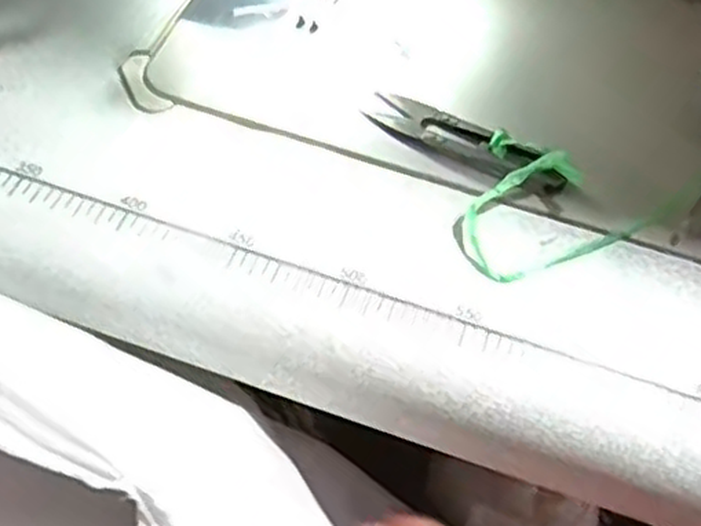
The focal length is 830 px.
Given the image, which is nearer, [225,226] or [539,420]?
[539,420]

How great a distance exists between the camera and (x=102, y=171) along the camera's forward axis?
36.3cm

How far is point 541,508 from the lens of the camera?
18.80 inches

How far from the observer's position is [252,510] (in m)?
0.297

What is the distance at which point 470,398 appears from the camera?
323mm

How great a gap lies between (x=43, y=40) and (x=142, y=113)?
0.068 m

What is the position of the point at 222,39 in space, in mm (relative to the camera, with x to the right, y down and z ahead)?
(-64, -112, 417)

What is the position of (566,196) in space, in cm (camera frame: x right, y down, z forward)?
(9.7, -3.0, 37.1)

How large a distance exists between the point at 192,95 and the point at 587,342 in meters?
0.212

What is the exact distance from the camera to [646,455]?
313mm

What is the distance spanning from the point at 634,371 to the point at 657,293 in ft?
0.136

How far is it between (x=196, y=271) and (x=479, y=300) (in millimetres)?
117

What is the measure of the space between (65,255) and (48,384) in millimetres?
89

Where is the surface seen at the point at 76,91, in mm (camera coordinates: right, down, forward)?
(-127, -79, 386)

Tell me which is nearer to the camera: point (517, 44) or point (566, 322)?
point (566, 322)

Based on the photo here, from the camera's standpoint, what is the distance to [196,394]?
0.338 metres

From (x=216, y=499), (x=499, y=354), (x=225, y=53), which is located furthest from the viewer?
(x=225, y=53)

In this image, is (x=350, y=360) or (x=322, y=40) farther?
(x=322, y=40)

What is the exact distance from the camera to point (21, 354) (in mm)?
273

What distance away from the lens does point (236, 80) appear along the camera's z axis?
1.319 ft

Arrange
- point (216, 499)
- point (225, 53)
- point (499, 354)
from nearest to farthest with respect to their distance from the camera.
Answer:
point (216, 499) → point (499, 354) → point (225, 53)

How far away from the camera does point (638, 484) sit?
1.034ft

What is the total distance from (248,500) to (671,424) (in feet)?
0.534
